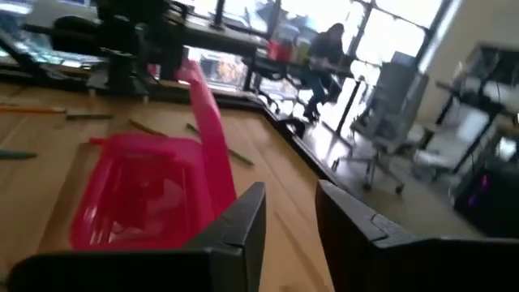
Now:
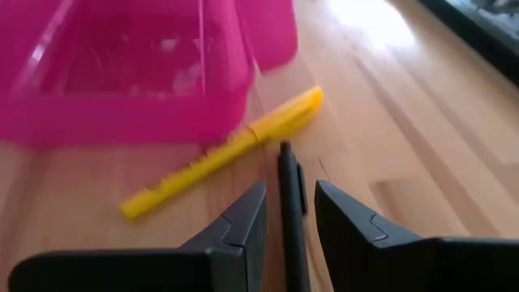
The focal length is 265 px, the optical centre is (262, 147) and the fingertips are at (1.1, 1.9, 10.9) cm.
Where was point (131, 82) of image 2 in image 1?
[140, 229]
